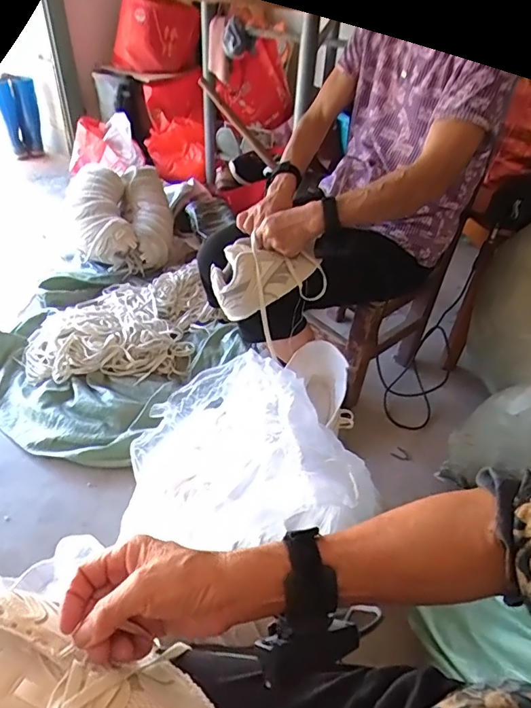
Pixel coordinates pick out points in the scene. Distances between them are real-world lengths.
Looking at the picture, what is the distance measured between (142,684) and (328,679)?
0.14 meters

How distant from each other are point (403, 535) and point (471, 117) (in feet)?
1.58

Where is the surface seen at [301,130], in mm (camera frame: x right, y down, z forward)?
(64, -403, 894)

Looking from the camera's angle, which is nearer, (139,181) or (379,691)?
(379,691)

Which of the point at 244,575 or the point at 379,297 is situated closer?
the point at 244,575

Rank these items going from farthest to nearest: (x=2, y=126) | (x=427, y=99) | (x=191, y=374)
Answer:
(x=2, y=126), (x=191, y=374), (x=427, y=99)

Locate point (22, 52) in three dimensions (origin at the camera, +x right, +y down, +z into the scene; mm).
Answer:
(-890, -1100, 1811)

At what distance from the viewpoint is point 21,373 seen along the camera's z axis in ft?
3.63

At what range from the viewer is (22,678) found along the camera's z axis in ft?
1.02

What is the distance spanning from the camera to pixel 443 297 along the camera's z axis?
110.9cm

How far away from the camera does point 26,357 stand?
44.38 inches

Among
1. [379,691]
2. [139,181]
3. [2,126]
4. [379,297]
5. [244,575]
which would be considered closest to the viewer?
[244,575]

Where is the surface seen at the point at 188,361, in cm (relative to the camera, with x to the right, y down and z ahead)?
(-17.2, 1.7, 110.5)

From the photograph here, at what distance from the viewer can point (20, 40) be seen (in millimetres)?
1810

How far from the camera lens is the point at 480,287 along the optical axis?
714 mm

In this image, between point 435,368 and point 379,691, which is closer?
point 379,691

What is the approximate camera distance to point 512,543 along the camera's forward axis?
0.31 m

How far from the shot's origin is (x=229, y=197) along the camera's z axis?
1363 millimetres

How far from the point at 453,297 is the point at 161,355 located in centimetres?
65.9

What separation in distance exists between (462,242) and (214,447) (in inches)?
22.44

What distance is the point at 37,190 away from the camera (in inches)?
68.58

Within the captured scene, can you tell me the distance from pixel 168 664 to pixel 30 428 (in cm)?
75.6

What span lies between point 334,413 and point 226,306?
25.9 cm
